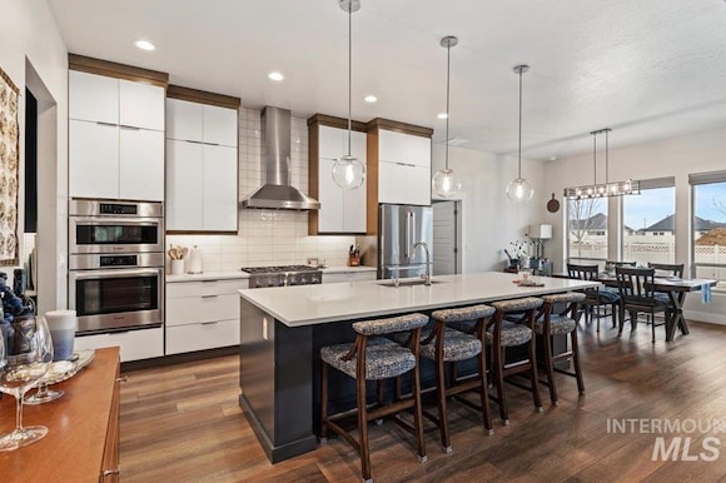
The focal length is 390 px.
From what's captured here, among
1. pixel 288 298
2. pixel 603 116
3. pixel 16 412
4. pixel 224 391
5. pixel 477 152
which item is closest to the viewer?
pixel 16 412

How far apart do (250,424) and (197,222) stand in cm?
248

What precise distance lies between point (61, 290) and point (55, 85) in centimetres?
166

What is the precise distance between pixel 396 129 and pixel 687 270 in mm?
5060

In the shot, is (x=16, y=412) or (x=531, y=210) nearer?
(x=16, y=412)

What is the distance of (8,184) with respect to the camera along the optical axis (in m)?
1.98

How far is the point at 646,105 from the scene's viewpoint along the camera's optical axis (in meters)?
4.58

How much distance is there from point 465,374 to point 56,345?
2849mm

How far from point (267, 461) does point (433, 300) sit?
1391 mm

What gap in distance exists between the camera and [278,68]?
3.75 metres

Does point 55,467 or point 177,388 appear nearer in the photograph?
point 55,467

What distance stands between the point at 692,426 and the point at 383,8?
3.62m

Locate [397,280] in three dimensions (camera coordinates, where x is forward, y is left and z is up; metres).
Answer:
(3.44, -0.31, -0.34)

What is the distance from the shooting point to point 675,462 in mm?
2267

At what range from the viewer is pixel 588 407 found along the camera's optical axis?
297cm

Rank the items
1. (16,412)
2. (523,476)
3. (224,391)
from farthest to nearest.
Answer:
(224,391) → (523,476) → (16,412)

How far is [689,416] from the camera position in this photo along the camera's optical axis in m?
2.81

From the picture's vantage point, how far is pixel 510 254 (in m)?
7.55

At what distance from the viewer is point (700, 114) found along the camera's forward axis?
4.88 metres

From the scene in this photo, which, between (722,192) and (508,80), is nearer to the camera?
(508,80)

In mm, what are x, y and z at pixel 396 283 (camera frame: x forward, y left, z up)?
(3394, -292, -362)

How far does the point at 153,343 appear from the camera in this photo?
12.9 feet

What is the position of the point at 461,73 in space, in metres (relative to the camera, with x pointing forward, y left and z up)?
(3.79, -0.97, 1.66)
